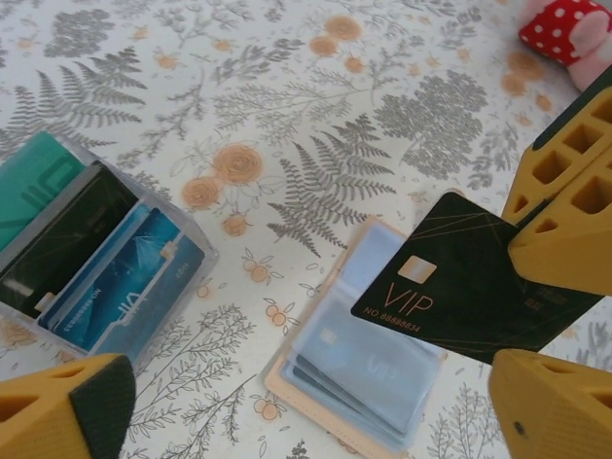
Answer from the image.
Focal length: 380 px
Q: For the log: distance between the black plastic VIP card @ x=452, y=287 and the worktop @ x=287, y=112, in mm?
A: ~269 mm
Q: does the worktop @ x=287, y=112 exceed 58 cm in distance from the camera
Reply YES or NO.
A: NO.
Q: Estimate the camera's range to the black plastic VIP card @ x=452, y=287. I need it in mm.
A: The camera is 133 mm from the black plastic VIP card @ x=452, y=287.
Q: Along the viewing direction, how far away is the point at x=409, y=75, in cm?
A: I'd estimate 40.9 cm.
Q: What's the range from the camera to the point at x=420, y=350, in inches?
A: Depth: 11.2 in.
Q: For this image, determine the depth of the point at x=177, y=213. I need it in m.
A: The point at x=177, y=213 sits about 0.257 m away.
